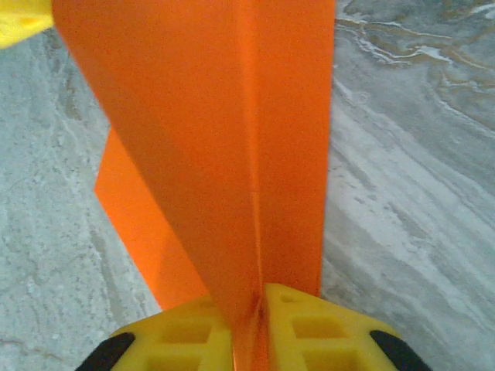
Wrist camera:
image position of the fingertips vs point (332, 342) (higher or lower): higher
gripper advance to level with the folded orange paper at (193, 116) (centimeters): 5.2
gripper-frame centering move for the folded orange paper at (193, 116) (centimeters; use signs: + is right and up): -2.3, 4.5
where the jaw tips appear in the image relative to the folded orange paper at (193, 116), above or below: below
